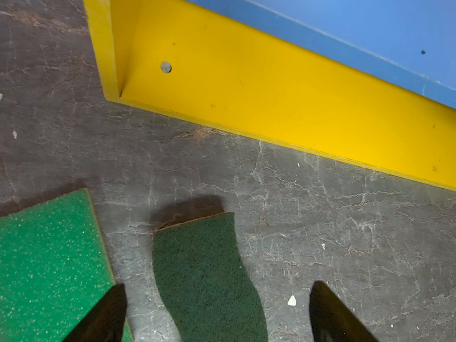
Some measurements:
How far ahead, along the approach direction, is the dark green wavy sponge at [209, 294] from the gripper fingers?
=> About 64 mm.
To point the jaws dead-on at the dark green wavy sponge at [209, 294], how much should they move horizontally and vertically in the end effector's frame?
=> 7 mm left, 89 mm down.
